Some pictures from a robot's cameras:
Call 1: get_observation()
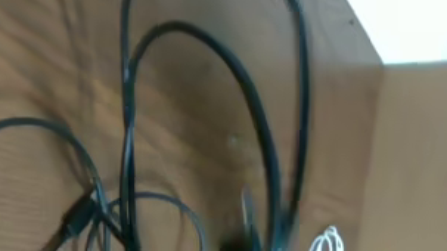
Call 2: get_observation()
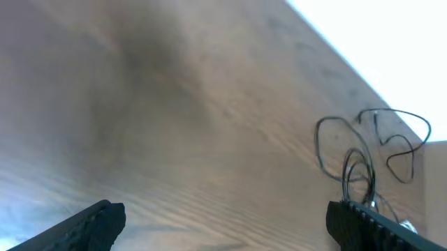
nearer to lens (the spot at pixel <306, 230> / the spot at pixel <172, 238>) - The spot at pixel <172, 238>
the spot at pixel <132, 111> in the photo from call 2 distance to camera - 310 mm
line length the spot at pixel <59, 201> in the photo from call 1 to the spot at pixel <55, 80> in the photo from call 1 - 81 mm
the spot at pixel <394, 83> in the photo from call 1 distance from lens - 1003 mm
